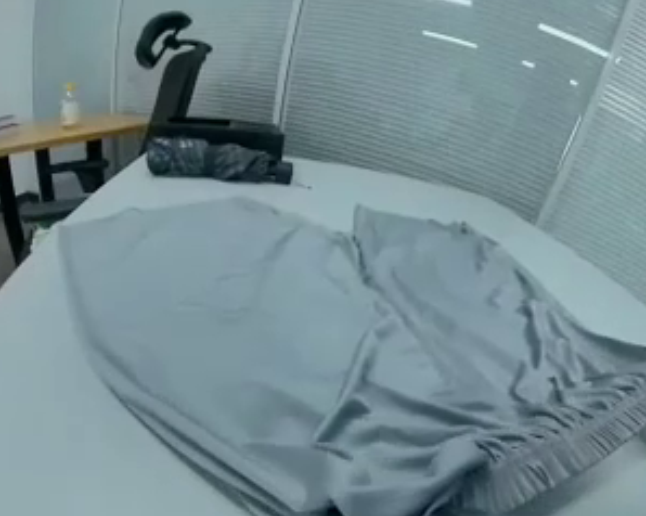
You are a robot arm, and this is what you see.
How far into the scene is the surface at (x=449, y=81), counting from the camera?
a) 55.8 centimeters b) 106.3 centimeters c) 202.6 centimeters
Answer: b) 106.3 centimeters
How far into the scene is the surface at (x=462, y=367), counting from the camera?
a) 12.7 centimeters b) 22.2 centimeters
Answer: b) 22.2 centimeters
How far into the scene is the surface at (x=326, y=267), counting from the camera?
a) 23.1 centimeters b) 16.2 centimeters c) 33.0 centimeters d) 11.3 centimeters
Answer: c) 33.0 centimeters
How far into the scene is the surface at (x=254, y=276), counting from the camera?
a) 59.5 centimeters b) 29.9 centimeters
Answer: b) 29.9 centimeters
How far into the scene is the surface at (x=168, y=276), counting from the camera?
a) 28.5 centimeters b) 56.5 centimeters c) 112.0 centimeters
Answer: a) 28.5 centimeters
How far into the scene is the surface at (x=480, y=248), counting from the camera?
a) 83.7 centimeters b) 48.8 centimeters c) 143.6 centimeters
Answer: b) 48.8 centimeters
